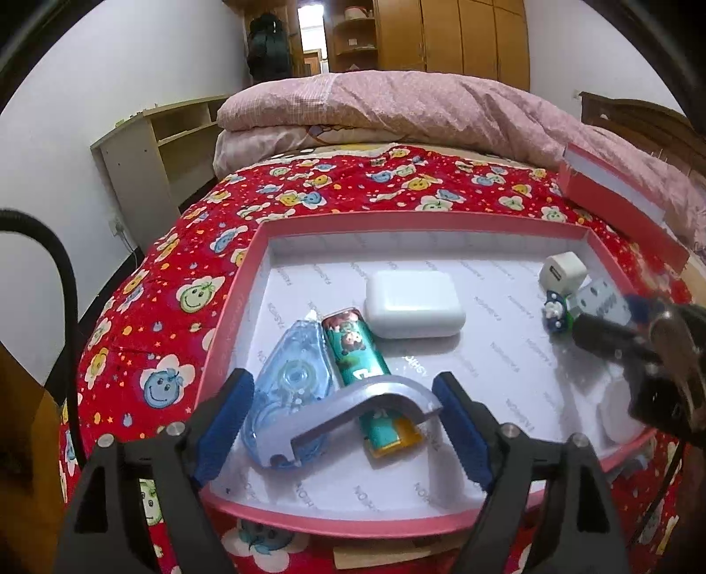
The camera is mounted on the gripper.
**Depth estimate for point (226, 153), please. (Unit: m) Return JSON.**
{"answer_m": 0.593}

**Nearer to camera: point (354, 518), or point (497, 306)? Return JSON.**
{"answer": "point (354, 518)"}

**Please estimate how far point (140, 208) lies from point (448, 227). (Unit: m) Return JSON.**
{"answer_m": 1.361}

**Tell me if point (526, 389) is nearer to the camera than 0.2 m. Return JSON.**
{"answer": true}

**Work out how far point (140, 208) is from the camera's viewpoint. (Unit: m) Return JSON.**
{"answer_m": 0.973}

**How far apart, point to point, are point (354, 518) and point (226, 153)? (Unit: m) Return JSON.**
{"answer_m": 0.766}

